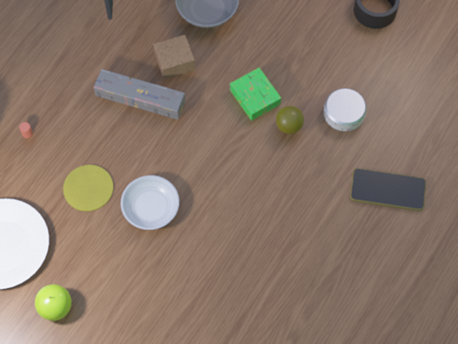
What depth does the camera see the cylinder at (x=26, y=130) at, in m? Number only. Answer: 1.95
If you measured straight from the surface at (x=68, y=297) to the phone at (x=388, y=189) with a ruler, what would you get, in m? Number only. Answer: 0.66
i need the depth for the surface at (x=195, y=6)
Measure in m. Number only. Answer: 2.10
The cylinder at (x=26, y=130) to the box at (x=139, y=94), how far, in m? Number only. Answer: 0.24
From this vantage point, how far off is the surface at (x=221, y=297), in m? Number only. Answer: 1.84
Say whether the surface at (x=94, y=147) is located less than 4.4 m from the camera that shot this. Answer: yes
